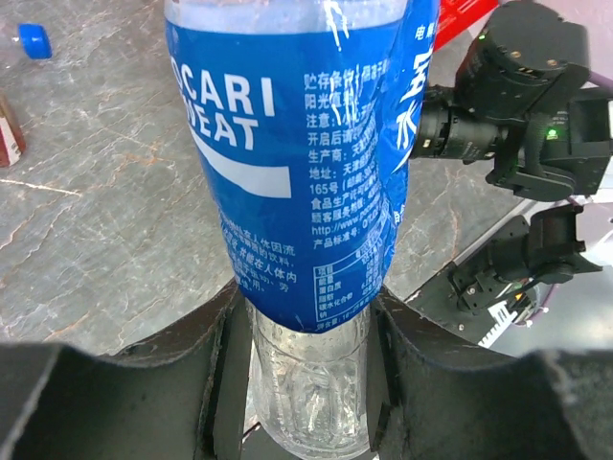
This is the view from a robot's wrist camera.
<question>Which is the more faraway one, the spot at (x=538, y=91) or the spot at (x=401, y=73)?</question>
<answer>the spot at (x=538, y=91)</answer>
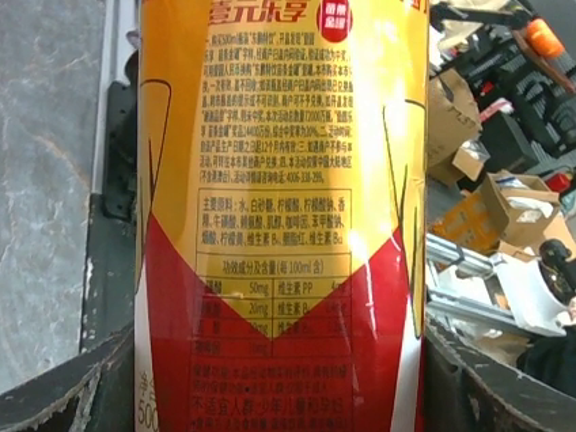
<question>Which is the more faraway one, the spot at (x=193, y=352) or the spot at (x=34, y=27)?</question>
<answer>the spot at (x=34, y=27)</answer>
